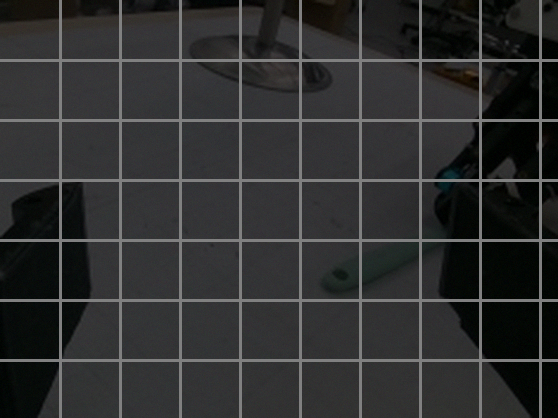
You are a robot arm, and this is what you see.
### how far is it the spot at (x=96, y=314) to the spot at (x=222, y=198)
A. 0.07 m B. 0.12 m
B. 0.12 m

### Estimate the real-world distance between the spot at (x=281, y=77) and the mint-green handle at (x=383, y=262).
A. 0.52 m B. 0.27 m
B. 0.27 m

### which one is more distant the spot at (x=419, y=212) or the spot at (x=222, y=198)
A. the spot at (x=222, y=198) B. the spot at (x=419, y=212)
B. the spot at (x=419, y=212)

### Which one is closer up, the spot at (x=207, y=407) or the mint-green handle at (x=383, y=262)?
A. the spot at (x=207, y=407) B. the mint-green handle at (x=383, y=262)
A. the spot at (x=207, y=407)

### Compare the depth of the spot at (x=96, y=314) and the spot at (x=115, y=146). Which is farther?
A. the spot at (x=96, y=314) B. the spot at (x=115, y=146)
B. the spot at (x=115, y=146)

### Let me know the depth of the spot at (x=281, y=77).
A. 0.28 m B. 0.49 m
B. 0.49 m

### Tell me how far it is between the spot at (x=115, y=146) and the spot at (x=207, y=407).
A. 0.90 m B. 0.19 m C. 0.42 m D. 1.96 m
B. 0.19 m

